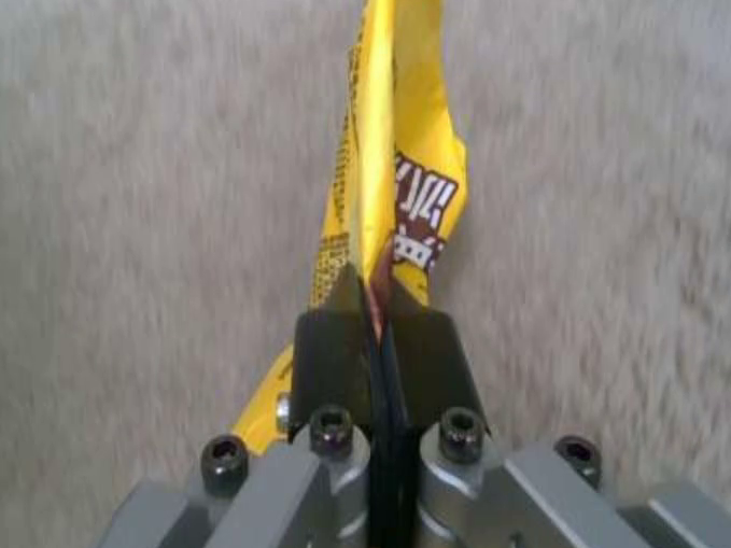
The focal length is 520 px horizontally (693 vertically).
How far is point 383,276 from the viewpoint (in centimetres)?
12.6

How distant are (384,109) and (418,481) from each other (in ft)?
0.217

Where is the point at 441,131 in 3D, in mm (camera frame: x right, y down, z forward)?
(21, -30, 150)

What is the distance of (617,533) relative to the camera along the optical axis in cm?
7.1

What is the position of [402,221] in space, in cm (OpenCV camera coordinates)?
(1.0, -1.1, 14.6)

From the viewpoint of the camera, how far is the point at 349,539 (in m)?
0.091

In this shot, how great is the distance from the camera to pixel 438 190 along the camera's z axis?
0.493 feet

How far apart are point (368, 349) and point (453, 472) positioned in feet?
0.103

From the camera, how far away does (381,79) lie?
12.8cm

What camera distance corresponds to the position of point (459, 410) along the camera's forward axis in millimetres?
99

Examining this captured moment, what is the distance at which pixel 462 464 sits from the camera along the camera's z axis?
93 millimetres

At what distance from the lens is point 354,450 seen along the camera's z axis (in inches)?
3.71

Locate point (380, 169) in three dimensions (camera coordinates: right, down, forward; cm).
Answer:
(0.3, -1.9, 12.7)

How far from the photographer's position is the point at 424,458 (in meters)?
0.094

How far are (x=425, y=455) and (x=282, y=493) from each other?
1.13 inches
